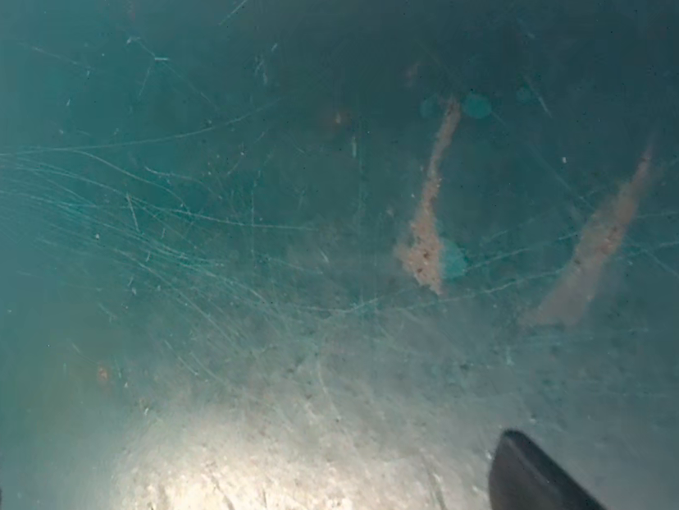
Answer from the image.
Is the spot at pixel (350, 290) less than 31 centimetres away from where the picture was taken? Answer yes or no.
Yes.
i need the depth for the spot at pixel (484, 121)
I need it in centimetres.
17.9 centimetres.
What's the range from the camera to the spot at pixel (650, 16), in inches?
6.6 inches.
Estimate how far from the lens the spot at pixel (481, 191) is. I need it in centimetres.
18.2 centimetres.
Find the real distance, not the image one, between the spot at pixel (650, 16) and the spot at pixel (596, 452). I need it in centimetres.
11.6 centimetres.
